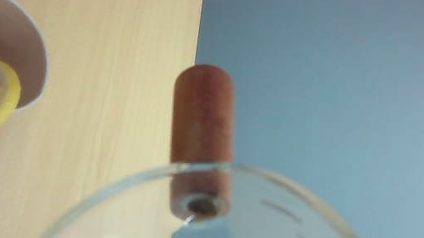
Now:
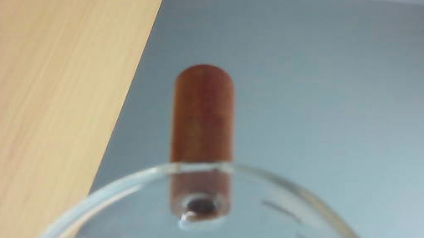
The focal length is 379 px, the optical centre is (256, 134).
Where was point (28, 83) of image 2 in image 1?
[99, 106]
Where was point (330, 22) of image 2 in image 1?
out of view
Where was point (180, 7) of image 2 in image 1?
[224, 8]
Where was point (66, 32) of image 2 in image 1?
[121, 52]
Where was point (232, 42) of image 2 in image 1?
[281, 27]
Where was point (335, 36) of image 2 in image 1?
out of view
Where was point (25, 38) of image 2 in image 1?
[86, 65]
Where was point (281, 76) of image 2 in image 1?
[338, 48]
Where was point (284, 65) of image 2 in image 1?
[339, 36]
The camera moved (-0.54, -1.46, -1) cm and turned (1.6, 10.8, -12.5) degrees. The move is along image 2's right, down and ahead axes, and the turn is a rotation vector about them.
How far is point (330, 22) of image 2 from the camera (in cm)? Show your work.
Match in image 1: out of view, so can't triangulate
Depth by eye ≈ 220.8 cm
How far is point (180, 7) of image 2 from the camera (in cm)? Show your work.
Match in image 1: (224, 8)
Lens distortion: small
Corrected for the turn = (224, 8) rotated by (-1.6, -10.8, 12.5) degrees = (179, 4)
Parallax in y = 4 − 7 = -3 px, too small to triangulate
Depth by eye ≈ 232.3 cm
